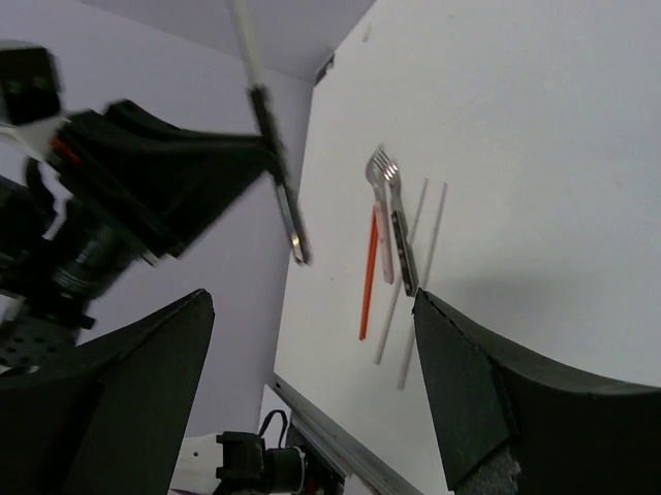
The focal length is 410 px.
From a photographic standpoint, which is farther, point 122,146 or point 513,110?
point 513,110

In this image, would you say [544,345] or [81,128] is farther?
[544,345]

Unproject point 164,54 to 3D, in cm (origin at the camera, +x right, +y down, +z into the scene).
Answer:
(-36.2, -43.5, 87.2)

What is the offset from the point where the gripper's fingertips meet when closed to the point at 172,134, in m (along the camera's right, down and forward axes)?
(-0.093, -0.092, 0.104)

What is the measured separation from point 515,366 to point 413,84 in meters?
0.520

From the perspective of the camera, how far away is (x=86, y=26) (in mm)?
816

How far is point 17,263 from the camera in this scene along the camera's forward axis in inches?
11.28

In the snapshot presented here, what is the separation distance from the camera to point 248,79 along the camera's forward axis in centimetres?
94.1

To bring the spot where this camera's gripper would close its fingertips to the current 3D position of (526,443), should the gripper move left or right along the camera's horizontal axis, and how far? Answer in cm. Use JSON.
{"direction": "right", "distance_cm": 3.8}

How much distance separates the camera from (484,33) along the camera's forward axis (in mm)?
415

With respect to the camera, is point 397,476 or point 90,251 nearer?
point 90,251

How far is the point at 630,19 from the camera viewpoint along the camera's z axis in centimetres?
27.7

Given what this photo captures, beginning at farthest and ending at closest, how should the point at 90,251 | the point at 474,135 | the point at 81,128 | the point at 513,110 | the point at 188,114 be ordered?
the point at 188,114 → the point at 474,135 → the point at 513,110 → the point at 90,251 → the point at 81,128

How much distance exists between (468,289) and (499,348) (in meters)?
0.302

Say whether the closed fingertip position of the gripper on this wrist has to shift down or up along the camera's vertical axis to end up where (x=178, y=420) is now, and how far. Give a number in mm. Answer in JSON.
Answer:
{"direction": "down", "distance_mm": 31}

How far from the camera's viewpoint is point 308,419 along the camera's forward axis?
2.208 ft

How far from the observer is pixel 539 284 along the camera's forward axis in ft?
1.016

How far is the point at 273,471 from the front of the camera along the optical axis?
0.584m

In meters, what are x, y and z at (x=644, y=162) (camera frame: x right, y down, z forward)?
(0.199, -0.058, 0.253)

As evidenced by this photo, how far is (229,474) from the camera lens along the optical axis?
54.0 centimetres

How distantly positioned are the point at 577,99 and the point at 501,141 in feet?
0.246

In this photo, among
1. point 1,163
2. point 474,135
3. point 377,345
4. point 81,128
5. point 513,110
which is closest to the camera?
point 81,128

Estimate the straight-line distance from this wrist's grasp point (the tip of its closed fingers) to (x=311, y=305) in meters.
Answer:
0.604

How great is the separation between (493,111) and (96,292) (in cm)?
38.6

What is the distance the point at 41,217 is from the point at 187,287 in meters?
0.607

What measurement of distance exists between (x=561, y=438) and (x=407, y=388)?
1.330 ft

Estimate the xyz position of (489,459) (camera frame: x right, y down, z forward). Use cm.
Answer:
(3.2, 4.1, 8.0)
